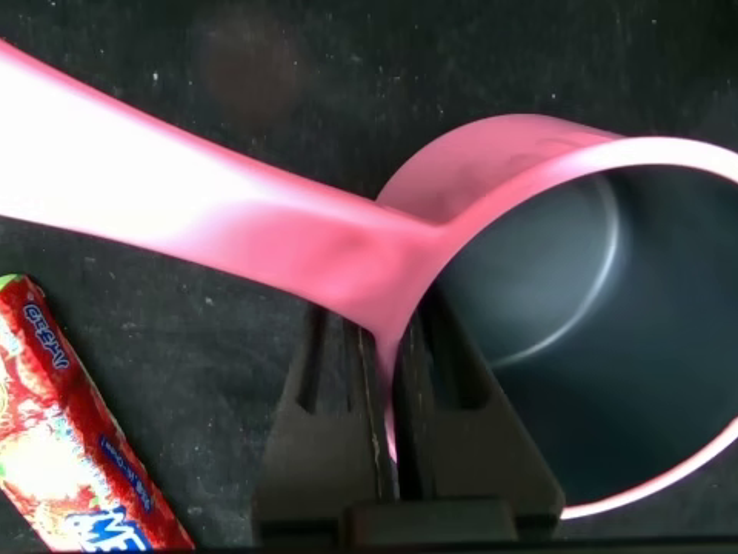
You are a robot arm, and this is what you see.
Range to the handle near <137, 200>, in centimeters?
5.5 centimeters
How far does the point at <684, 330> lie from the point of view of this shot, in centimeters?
9.9 centimeters
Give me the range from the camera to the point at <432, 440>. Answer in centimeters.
6.1 centimeters
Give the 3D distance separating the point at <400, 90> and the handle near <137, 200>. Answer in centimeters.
8.7 centimeters
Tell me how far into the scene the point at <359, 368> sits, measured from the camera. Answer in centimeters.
7.0 centimeters
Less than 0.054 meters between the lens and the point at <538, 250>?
No
